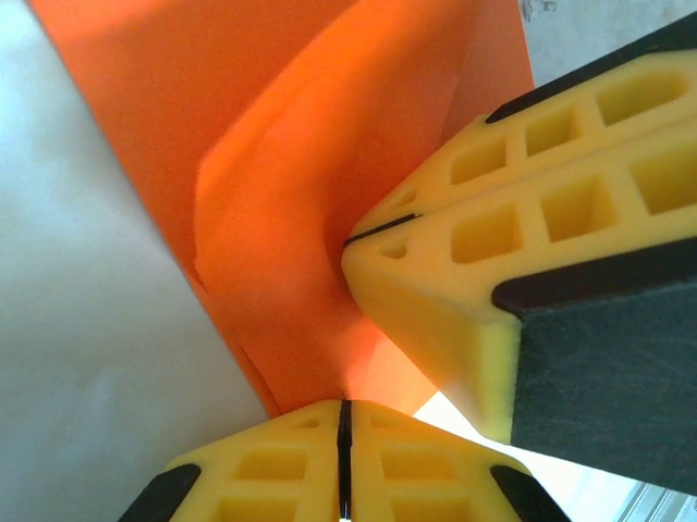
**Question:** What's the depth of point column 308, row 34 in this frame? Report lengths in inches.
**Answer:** 3

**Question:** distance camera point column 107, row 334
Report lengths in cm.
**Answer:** 7

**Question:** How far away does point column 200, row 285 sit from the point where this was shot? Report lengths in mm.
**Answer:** 73

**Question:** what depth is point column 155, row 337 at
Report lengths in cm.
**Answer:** 7

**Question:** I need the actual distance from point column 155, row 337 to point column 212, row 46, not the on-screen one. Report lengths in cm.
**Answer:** 5

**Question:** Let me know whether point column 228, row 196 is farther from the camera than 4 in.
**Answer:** No

